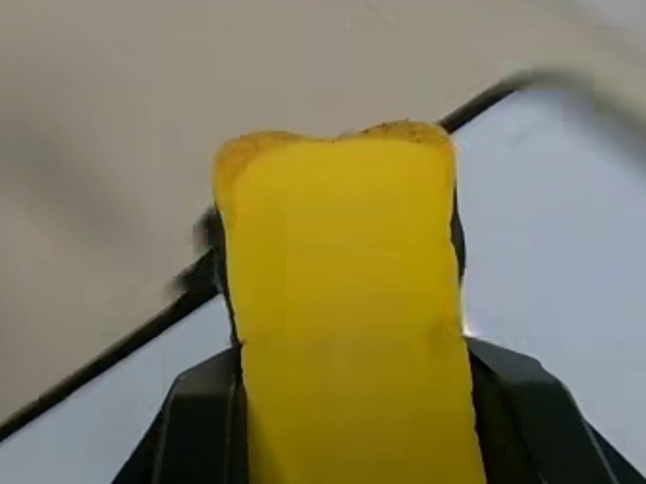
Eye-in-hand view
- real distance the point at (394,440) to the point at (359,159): 3 cm
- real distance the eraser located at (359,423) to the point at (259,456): 1 cm
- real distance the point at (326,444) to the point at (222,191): 3 cm
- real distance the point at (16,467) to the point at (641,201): 14 cm
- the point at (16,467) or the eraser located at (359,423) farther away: the point at (16,467)
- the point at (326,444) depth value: 8 cm
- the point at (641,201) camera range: 15 cm
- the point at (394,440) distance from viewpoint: 8 cm
